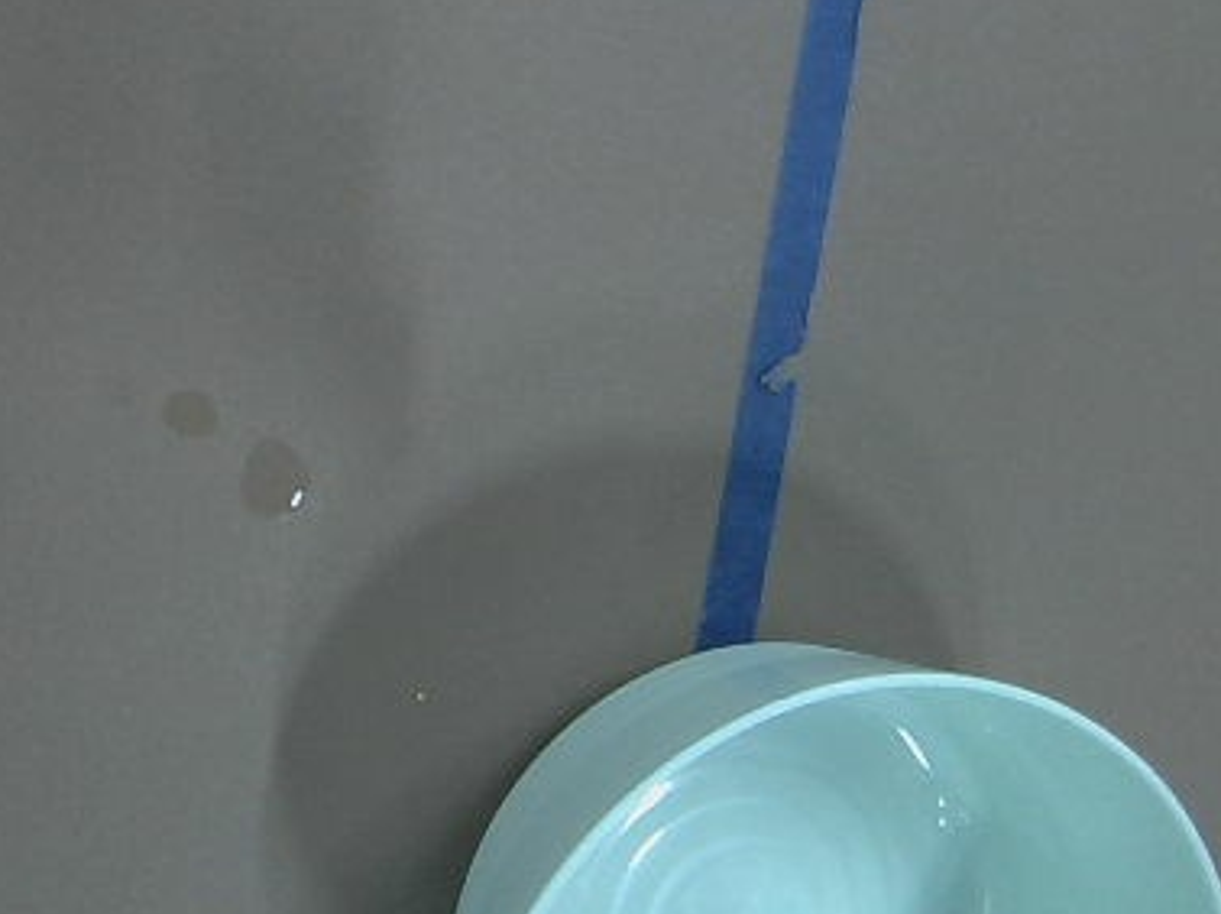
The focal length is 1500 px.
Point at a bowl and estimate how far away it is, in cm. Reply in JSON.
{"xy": [775, 831], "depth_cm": 24.2}
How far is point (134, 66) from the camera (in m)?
0.213
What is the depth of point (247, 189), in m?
0.218
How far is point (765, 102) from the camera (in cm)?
23.5
